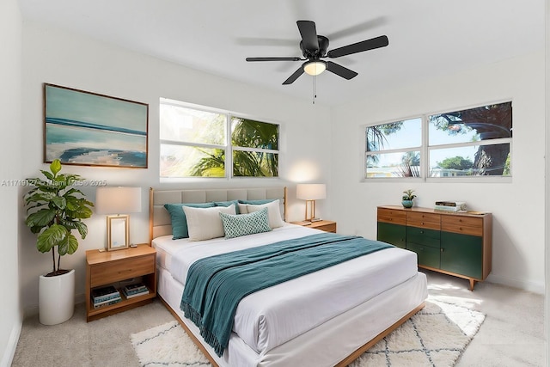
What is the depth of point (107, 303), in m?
2.488
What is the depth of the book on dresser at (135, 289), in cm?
269.9
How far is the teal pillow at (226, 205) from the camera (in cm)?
345.0
